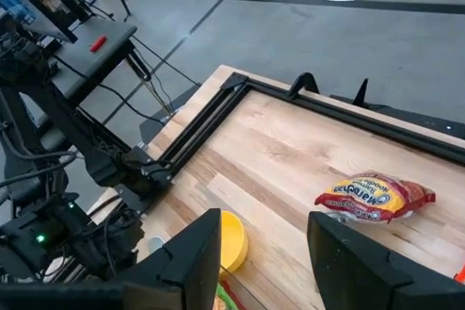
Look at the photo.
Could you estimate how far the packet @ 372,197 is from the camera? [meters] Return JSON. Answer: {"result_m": 0.440}
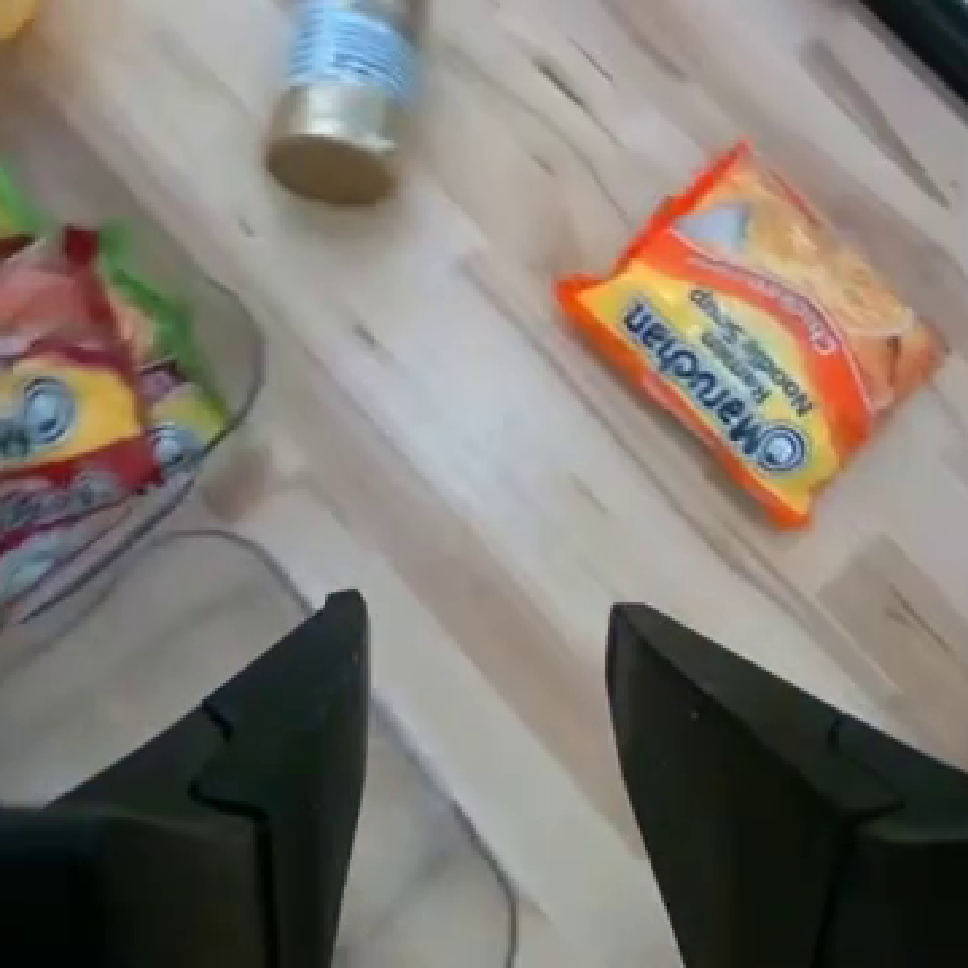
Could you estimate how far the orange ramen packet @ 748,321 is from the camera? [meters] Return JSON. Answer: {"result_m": 0.366}
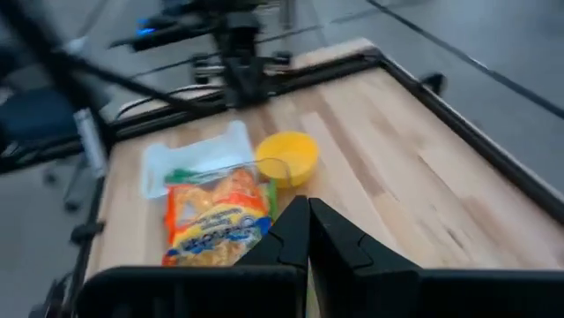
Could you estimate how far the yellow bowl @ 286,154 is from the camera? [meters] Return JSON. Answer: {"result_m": 0.566}
